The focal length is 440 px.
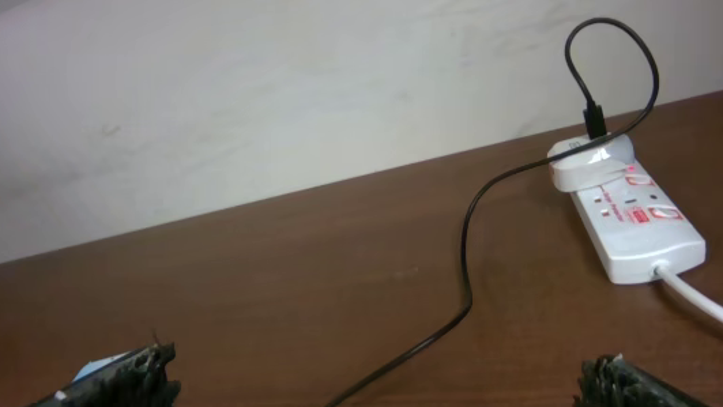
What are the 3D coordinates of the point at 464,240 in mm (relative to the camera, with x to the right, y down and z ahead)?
(102, 36, 430)

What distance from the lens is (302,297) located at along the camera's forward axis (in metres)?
0.444

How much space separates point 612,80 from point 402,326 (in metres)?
0.421

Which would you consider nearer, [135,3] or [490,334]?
[490,334]

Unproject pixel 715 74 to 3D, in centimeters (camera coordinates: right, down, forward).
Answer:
(42.8, -15.7, 51.3)

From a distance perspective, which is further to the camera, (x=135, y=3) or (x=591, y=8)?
(x=135, y=3)

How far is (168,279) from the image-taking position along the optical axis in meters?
0.584

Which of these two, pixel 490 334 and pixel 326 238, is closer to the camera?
pixel 490 334

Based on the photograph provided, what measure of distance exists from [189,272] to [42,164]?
1.303 feet

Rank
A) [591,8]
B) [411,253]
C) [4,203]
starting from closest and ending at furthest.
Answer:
1. [411,253]
2. [591,8]
3. [4,203]

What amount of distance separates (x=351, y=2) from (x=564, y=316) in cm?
43.8

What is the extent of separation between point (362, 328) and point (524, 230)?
0.178 m

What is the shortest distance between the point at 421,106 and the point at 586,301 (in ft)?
1.183

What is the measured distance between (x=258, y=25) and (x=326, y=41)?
0.302 ft

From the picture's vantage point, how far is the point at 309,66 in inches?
23.61

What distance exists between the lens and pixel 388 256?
17.90 inches

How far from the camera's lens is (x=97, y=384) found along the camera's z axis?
0.245 ft

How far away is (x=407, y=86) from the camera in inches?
23.21

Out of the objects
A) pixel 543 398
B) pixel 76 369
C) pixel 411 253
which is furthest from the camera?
pixel 76 369

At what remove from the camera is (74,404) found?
6.9 centimetres

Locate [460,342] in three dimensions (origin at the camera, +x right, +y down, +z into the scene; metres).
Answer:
(0.074, 0.103, 0.323)

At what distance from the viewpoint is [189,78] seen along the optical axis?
2.102ft

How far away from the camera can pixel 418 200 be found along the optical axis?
53.7cm
